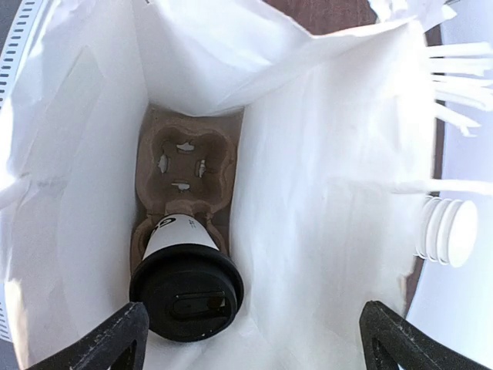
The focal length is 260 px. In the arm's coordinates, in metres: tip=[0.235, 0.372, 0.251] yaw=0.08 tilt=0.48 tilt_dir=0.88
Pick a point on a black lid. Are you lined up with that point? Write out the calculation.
Black lid: at (187, 284)
Where the gripper would land: (209, 253)
Error right in the image ≈ -0.018 m
Error up in the image ≈ -0.020 m
Image right, in the arm's axes = (cos(yaw), sin(yaw)) = (cos(0.08), sin(0.08)) = (0.997, 0.080)
Image up, in the arm's axes = (-sin(yaw), cos(yaw)) = (-0.080, 0.997)
Move = error right × image right + error up × image up = -0.018 × (0.997, 0.080) + (-0.020) × (-0.080, 0.997) = (-0.016, -0.021) m
Target = tip + move = (0.235, 0.372) + (-0.016, -0.021) = (0.219, 0.351) m
Distance to move = √((-0.016)² + (-0.021)²) = 0.026 m
Lined up (within 0.02 m)? 0.026 ≥ 0.02, so no
